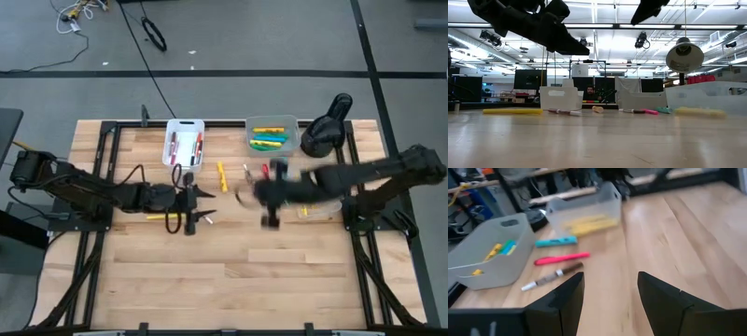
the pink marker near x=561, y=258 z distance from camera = 14.1 inches
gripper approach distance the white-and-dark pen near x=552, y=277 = 7.6 inches
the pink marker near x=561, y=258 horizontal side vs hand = left
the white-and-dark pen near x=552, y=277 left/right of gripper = left
